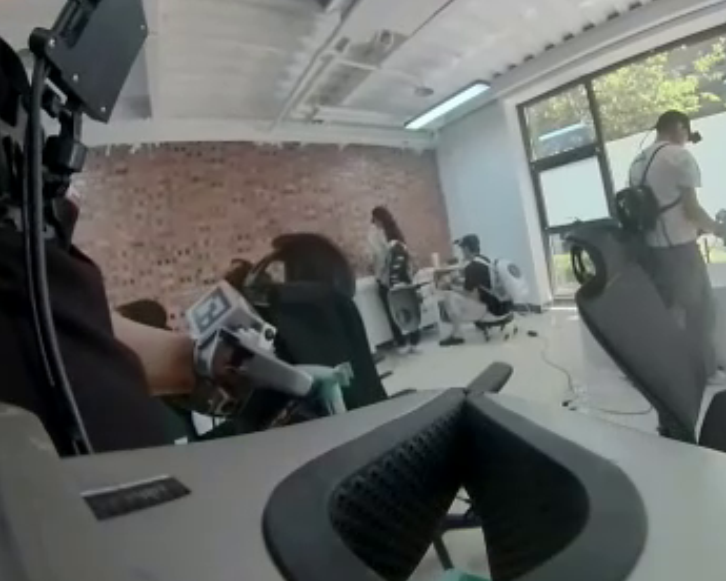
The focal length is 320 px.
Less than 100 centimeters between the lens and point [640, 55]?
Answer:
No
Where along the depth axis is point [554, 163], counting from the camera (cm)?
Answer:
Maybe 437.1 centimeters.
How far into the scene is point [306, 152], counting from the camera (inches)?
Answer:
It's about 200.9 inches away.
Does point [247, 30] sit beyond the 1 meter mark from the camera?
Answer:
Yes
